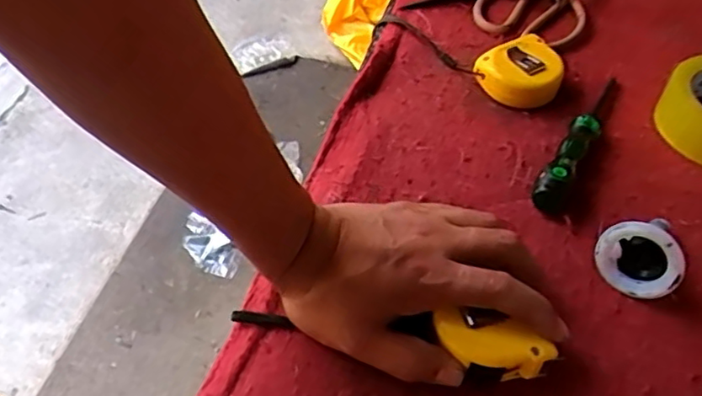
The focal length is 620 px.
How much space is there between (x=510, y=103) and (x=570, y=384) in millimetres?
253

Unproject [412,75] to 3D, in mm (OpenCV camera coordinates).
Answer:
(57, -114, 575)

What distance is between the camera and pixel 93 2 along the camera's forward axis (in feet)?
0.956

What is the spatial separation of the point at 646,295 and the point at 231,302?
104.4 centimetres

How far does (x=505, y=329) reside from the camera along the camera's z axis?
37.6cm

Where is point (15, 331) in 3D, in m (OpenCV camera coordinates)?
(-0.702, 0.279, 1.299)

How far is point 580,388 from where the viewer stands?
0.383m

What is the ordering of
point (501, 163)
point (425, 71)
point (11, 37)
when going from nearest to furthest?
point (11, 37) < point (501, 163) < point (425, 71)

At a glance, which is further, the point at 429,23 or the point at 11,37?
the point at 429,23

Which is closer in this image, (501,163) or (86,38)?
(86,38)

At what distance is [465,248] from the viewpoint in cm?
38.7

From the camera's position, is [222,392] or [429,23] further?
[429,23]

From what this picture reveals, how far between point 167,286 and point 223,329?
173 millimetres

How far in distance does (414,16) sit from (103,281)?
3.447 ft

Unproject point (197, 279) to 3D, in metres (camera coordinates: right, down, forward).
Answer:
(-0.343, 0.182, 1.387)

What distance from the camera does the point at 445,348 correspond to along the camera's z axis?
0.374 metres

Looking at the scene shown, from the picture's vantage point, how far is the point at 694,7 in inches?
26.22

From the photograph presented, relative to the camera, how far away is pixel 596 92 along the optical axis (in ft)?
1.866

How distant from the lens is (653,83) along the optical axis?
0.572 metres

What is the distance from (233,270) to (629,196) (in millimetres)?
1047

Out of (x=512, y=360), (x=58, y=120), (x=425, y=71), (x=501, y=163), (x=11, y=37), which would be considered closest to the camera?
(x=11, y=37)

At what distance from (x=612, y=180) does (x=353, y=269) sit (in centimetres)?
24.2

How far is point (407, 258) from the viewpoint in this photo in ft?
1.246
